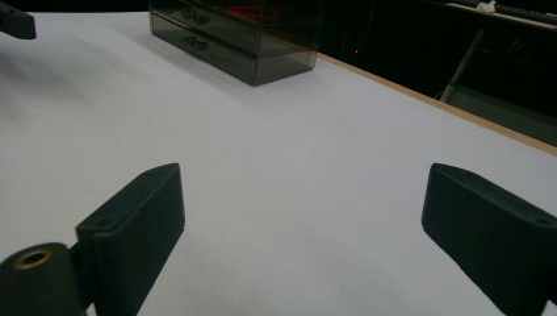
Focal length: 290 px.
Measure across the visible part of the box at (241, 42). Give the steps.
Physical size ≈ 21.9 cm
Edges: (170, 42), (318, 42)
Size in pixels = 318 − 170 = 148 px
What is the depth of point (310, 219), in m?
0.192
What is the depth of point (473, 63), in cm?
140.6
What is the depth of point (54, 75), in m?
0.292
